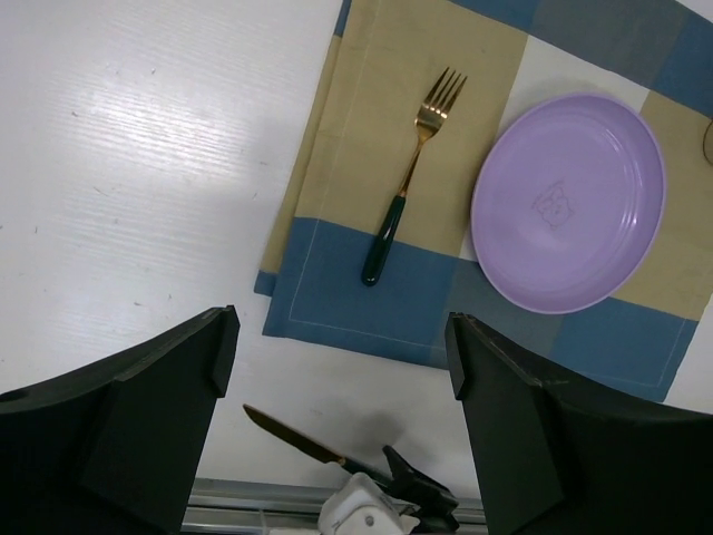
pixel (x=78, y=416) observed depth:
71 millimetres
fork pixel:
(x=386, y=240)
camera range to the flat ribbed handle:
not in view
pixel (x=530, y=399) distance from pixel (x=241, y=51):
332 millimetres
